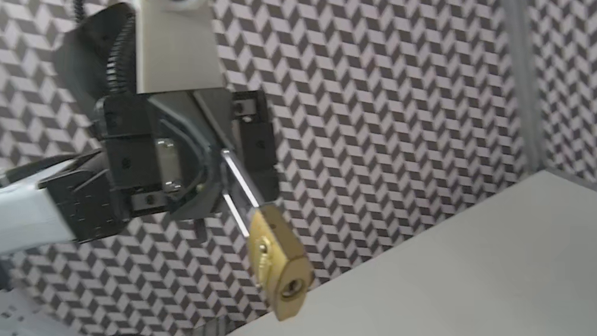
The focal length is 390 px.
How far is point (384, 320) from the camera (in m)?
0.629
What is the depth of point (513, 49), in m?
0.724
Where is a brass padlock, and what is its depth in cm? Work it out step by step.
Location: (283, 268)
Edge pixels: (255, 208), (299, 308)
Span in the image = √((299 - 255)² + (308 - 208)²) = 109 px
Physical span ≈ 3.6 cm
Depth = focal length × physical span / span in the image = 390 × 3.6 / 109 = 12.9 cm
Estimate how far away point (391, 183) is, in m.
0.796
